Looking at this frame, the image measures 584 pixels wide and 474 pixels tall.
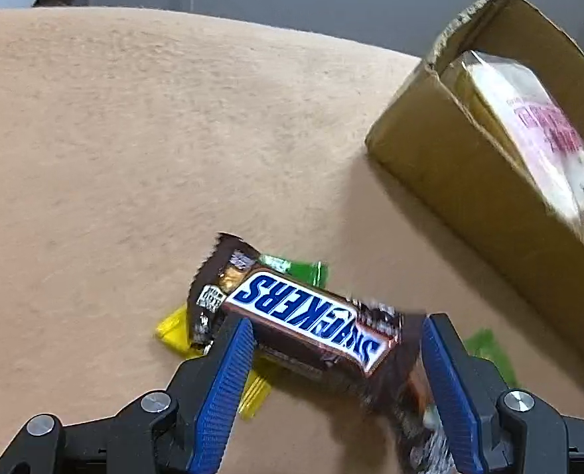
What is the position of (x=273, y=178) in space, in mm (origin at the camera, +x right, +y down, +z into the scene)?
(-8, -26, 178)

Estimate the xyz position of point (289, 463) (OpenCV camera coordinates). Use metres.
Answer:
(-0.003, 0.084, 0.136)

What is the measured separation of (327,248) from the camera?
17.4 centimetres

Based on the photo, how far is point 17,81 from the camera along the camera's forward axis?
158mm

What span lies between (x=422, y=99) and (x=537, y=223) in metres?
0.070

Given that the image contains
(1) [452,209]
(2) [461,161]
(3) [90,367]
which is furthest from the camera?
(1) [452,209]

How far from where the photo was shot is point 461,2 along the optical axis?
1.924 ft

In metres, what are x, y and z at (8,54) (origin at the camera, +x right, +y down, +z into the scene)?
(-0.153, -0.091, 0.160)

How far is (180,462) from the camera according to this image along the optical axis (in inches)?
2.58

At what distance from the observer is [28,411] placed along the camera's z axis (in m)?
0.115

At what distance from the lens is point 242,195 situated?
0.171 m

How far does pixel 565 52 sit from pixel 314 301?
25.4 centimetres

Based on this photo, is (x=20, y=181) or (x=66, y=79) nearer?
(x=20, y=181)

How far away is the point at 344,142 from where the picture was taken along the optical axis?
197mm

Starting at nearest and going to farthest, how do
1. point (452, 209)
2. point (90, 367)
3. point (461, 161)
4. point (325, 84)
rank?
point (90, 367) → point (461, 161) → point (452, 209) → point (325, 84)

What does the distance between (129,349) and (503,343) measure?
0.171 m

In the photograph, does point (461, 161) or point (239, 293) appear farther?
point (461, 161)

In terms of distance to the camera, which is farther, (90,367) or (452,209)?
(452,209)

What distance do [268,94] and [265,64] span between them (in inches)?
0.81

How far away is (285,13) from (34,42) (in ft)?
1.810

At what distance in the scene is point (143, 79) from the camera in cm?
17.8

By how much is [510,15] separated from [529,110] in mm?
104

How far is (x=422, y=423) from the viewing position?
14.5 cm
